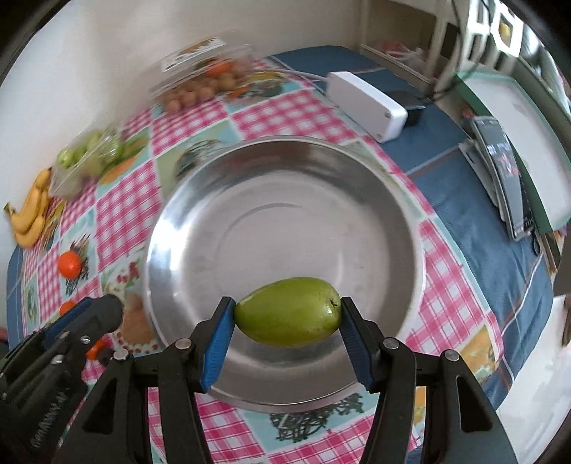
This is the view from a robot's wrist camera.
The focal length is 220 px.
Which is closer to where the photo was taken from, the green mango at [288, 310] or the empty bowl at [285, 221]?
It looks like the green mango is nearer.
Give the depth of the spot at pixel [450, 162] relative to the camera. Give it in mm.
Estimated at 207 millimetres.
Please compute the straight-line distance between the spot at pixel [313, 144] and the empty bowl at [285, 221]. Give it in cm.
Roughly 8 centimetres in a straight line.
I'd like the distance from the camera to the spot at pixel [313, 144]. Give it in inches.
Roughly 7 inches.
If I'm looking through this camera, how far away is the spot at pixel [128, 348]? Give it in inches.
7 inches, roughly.
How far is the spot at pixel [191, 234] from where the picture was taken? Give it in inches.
Around 8 inches.
